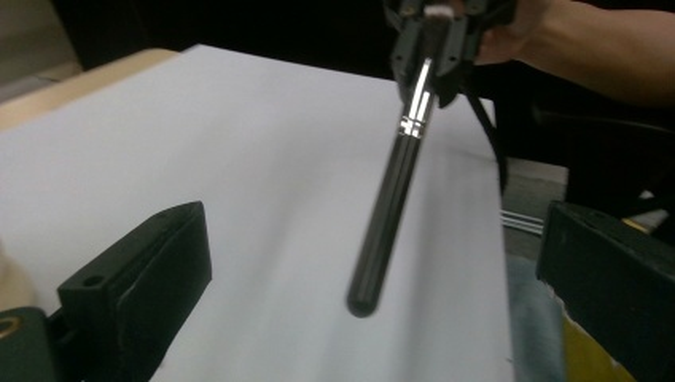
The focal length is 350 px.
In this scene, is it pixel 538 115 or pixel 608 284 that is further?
pixel 538 115

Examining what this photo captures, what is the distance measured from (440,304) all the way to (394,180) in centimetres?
14.0

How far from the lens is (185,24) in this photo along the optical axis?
1.20 m

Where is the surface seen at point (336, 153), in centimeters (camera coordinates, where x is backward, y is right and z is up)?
(-37.4, -0.2, 4.0)

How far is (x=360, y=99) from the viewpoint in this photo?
48.4 centimetres

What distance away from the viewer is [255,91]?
0.47 meters

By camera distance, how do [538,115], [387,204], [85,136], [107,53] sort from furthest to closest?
[107,53], [538,115], [85,136], [387,204]

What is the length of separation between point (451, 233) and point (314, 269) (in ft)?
0.40

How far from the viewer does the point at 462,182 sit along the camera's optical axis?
13.89 inches

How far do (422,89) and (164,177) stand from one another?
25.9 cm

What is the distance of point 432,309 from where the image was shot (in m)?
0.23

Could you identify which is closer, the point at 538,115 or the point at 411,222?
the point at 411,222

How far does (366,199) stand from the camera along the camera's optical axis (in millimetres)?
319

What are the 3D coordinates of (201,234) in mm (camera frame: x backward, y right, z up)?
(-84, -34, -11)

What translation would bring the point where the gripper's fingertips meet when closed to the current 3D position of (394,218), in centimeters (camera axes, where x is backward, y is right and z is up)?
(-1.5, 1.1, -0.3)

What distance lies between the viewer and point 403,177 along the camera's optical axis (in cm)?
13.5

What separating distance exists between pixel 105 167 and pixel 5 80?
147.4 centimetres

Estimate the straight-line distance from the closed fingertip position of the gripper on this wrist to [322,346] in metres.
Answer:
0.13

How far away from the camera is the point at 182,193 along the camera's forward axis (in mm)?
302

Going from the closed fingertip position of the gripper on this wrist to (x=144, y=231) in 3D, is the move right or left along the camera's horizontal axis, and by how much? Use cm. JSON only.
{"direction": "left", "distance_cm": 5.1}

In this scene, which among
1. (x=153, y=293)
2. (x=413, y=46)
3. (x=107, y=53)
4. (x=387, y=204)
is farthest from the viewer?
(x=107, y=53)

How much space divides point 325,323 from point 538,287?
0.749 ft

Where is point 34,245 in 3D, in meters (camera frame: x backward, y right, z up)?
(-0.245, -0.218, -0.039)

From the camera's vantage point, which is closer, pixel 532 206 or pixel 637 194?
pixel 637 194

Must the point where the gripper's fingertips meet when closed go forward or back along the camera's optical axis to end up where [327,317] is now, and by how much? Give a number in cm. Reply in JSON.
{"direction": "forward", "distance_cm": 11.0}

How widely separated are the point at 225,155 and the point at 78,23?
3.823 feet

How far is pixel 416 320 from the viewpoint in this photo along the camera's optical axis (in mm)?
226
